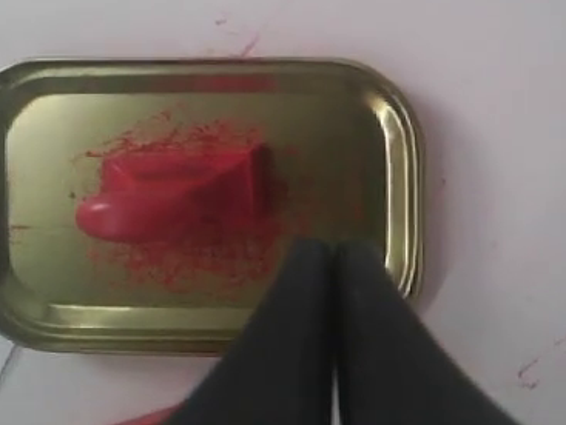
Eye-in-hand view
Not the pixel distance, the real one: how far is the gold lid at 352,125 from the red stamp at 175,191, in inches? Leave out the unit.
2.2
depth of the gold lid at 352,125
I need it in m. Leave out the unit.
0.213
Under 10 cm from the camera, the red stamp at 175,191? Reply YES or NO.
NO
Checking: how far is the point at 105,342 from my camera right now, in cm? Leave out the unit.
23.5
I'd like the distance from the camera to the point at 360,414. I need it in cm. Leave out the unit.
7.6
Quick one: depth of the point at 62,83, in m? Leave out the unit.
0.227
